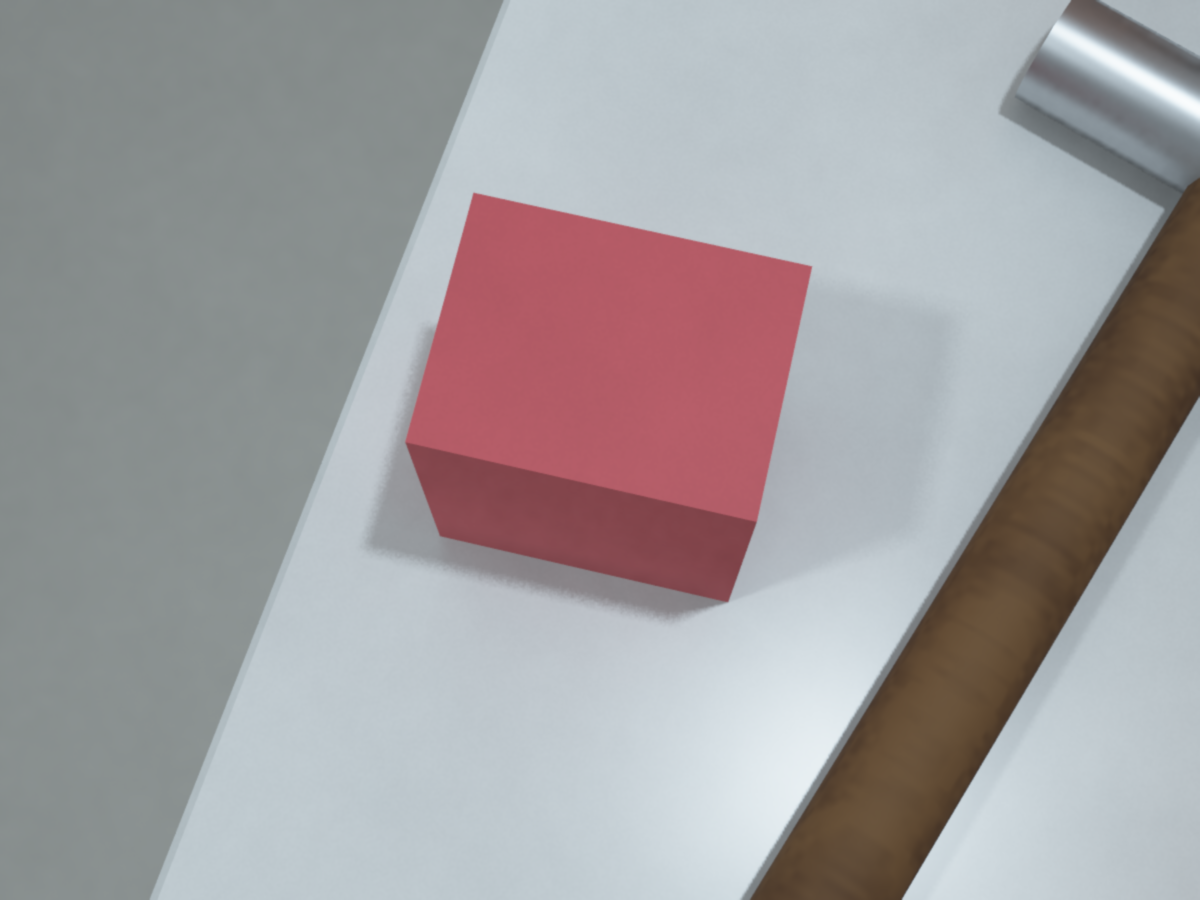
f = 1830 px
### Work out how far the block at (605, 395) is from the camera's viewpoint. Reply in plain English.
It's roughly 32.4 centimetres from the lens.

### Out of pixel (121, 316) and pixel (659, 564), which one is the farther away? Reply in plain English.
Pixel (121, 316) is further away.

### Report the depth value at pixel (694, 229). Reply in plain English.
Roughly 41.2 centimetres.

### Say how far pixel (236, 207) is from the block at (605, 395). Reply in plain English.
That's roughly 99.8 centimetres.

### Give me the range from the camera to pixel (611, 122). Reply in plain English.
41.9 centimetres from the camera.

